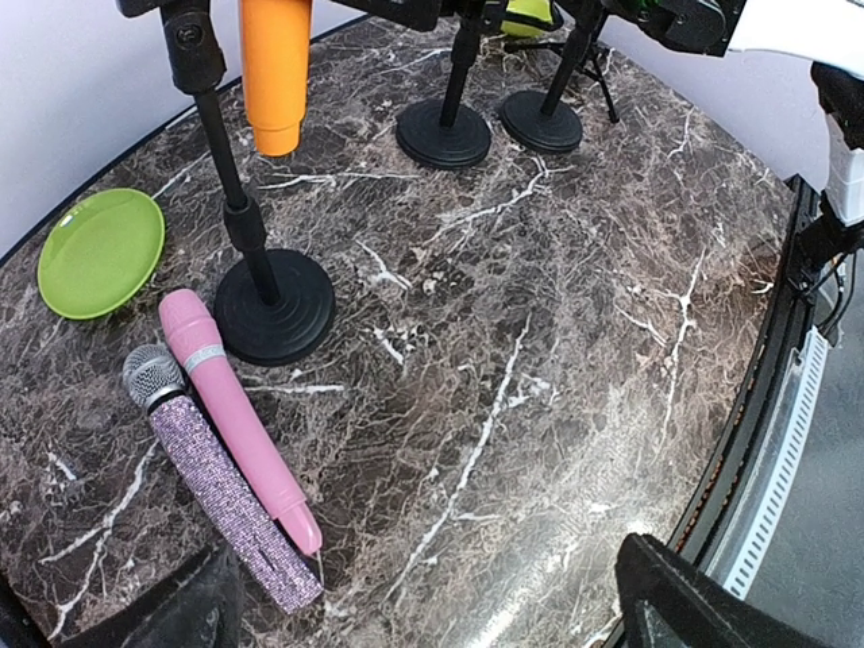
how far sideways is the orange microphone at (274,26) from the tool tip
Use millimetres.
Left: 70 mm.
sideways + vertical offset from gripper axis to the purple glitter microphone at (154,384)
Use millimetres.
Left: 206 mm and down: 80 mm.
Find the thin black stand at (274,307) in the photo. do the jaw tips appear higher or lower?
Lower.
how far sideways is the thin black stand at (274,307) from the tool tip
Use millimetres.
Left: 128 mm.
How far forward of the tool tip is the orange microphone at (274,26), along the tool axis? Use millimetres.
Approximately 153 mm.
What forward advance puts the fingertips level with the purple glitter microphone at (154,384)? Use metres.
Approximately 0.203 m.
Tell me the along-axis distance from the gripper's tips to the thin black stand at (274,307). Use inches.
Approximately 11.4 in.
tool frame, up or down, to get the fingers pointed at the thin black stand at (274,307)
Down.
